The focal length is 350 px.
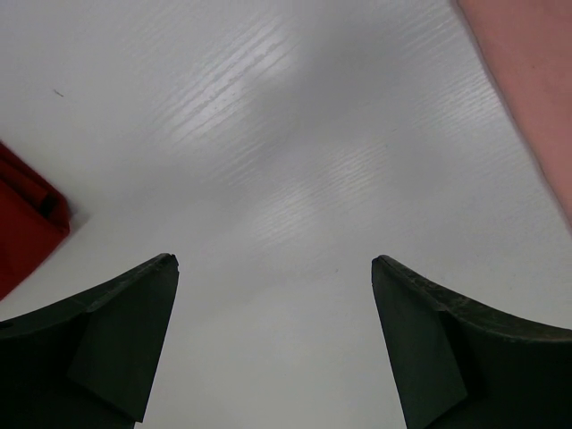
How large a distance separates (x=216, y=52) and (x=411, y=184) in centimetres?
15.1

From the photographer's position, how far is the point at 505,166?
0.753ft

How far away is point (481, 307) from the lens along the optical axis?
8.6 cm

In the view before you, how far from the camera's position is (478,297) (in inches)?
10.94

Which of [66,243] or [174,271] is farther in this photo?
[66,243]

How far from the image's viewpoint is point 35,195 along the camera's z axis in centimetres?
24.3

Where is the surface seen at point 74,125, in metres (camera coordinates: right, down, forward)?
(-0.144, -0.063, 0.233)

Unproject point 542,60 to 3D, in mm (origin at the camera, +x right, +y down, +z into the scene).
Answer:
(146, -91, 199)

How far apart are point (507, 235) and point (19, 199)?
1.123ft

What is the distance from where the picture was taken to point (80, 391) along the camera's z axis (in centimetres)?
8.0

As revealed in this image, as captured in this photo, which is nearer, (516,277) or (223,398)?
(516,277)

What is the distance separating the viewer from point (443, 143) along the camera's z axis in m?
0.23

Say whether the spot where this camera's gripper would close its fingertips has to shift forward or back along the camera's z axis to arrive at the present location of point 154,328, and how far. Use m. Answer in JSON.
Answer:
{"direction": "back", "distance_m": 0.027}

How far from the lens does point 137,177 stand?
0.25m

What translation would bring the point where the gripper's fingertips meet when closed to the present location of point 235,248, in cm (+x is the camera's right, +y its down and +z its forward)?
(-3.5, 0.6, 12.0)

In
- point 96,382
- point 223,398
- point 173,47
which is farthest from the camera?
point 223,398

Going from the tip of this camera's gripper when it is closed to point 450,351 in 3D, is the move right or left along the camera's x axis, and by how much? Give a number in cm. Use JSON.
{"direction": "right", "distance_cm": 4.2}

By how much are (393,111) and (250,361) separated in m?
0.25

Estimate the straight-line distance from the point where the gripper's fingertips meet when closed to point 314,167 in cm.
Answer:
10.4

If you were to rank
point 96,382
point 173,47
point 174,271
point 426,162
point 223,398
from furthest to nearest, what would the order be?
point 223,398 > point 426,162 > point 173,47 > point 174,271 > point 96,382

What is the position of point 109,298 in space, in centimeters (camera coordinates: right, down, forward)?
(-4.9, 2.2, 9.4)

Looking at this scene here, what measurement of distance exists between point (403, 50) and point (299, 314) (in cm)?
20.8

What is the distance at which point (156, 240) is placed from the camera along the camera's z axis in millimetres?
270

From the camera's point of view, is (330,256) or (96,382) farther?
(330,256)

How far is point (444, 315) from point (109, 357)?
8.7cm

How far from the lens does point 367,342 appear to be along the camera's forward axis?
30.5 cm

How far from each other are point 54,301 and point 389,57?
0.33 m
